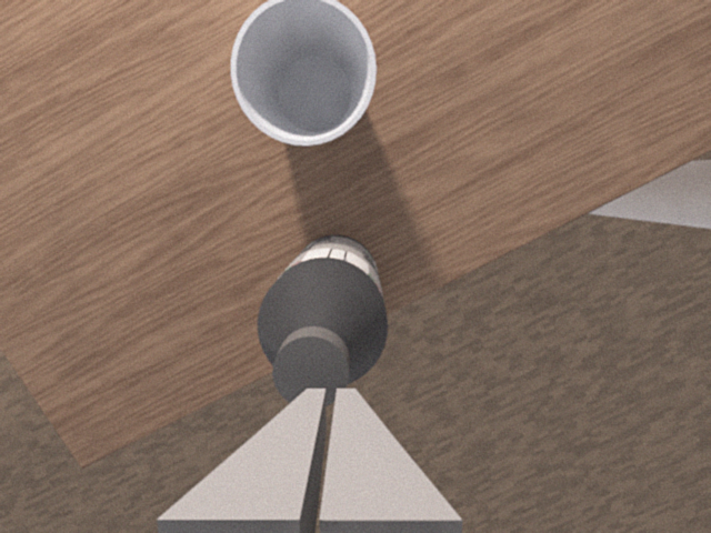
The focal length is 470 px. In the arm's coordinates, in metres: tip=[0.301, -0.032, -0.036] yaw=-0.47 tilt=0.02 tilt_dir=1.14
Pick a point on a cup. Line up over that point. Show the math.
Cup: pixel (303, 70)
Where the gripper would land: (333, 392)
Offset right in the picture: about -0.031 m
Offset up in the picture: about 0.164 m
Picture right, in the arm's axes = (cos(yaw), sin(yaw)) = (cos(-0.47), sin(-0.47)) = (0.892, -0.453)
Picture up, in the arm's axes = (-sin(yaw), cos(yaw)) = (0.453, 0.892)
Move = offset right * picture right + offset up * picture up = -0.031 * (0.892, -0.453) + 0.164 * (0.453, 0.892) = (0.047, 0.160) m
New position = tip + move = (0.301, -0.032) + (0.047, 0.160) = (0.348, 0.128) m
Distance to move = sqrt(0.047^2 + 0.160^2) = 0.167 m
Already lined up (within 0.02 m)? 0.167 >= 0.02, so no
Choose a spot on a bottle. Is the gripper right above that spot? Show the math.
Bottle: pixel (328, 305)
Where the gripper would land: (333, 392)
Offset right in the picture: about -0.005 m
Offset up in the picture: about 0.027 m
Picture right, in the arm's axes = (cos(yaw), sin(yaw)) = (cos(-0.47), sin(-0.47)) = (0.892, -0.453)
Picture up, in the arm's axes = (-sin(yaw), cos(yaw)) = (0.453, 0.892)
Move = offset right * picture right + offset up * picture up = -0.005 * (0.892, -0.453) + 0.027 * (0.453, 0.892) = (0.008, 0.026) m
New position = tip + move = (0.301, -0.032) + (0.008, 0.026) = (0.309, -0.006) m
Distance to move = sqrt(0.008^2 + 0.026^2) = 0.027 m
Lined up (within 0.02 m)? 0.027 >= 0.02, so no
